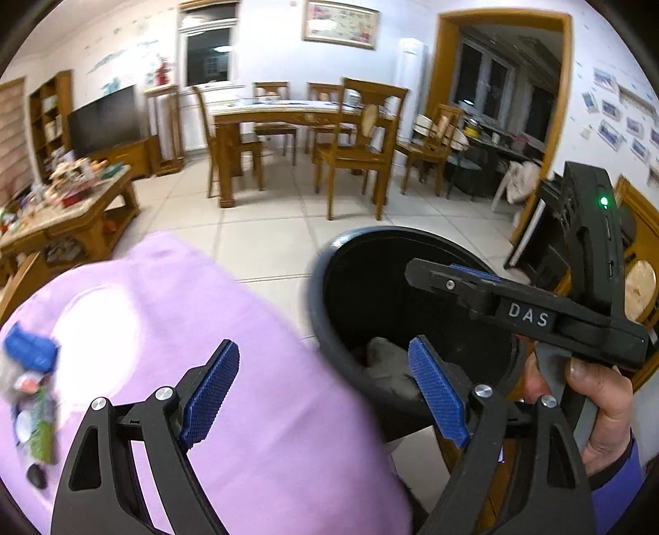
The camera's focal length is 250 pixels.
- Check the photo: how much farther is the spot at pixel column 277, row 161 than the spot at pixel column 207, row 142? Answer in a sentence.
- Seen from the camera, the spot at pixel column 277, row 161 lies further off than the spot at pixel column 207, row 142 by about 104.3 centimeters.
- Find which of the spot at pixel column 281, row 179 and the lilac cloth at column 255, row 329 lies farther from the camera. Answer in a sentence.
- Given the spot at pixel column 281, row 179 and the lilac cloth at column 255, row 329, the farther one from the lens is the spot at pixel column 281, row 179.
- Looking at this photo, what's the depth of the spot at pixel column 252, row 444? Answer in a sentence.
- Seen from the camera, the spot at pixel column 252, row 444 lies at a depth of 14.2 centimeters.
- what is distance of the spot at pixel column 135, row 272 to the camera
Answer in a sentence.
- The distance from the camera to the spot at pixel column 135, row 272 is 24.5 centimeters.
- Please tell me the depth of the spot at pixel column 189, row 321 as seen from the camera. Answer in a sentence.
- The camera sees the spot at pixel column 189, row 321 at a depth of 21.2 centimeters.
